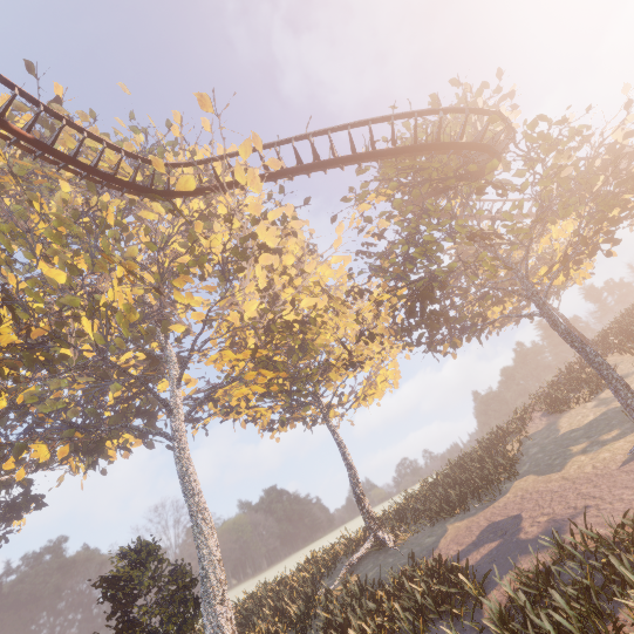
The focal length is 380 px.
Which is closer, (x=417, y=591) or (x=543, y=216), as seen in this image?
(x=417, y=591)

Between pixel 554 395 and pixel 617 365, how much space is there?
4453mm

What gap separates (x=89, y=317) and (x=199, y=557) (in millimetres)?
12425

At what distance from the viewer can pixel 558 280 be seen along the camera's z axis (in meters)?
24.5

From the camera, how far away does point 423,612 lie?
1240 cm

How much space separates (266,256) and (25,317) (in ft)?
39.6

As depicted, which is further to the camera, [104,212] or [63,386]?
[63,386]

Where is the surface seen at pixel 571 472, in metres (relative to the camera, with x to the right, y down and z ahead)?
(11.16, 6.81, 17.65)

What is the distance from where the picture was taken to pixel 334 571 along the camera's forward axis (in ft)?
75.3

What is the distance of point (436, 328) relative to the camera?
20.4 meters

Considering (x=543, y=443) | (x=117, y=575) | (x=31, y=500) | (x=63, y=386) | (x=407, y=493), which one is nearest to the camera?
(x=117, y=575)

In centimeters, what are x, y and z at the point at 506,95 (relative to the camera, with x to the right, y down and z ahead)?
(1132, -1339, 2257)

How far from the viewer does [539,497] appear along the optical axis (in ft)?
56.3

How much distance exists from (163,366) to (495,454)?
25.6 metres

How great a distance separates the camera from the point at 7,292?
54.3ft

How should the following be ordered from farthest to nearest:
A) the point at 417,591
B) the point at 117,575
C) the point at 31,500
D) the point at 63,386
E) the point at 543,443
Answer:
the point at 31,500, the point at 543,443, the point at 63,386, the point at 117,575, the point at 417,591

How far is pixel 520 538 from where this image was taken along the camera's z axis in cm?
1456

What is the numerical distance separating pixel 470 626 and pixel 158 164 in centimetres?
2012

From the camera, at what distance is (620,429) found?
62.1 feet

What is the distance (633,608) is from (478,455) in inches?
799

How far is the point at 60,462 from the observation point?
89.7 feet

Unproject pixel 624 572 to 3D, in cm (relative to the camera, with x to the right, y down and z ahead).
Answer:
(647, 538, 865)

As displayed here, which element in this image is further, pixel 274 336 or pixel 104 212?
pixel 274 336
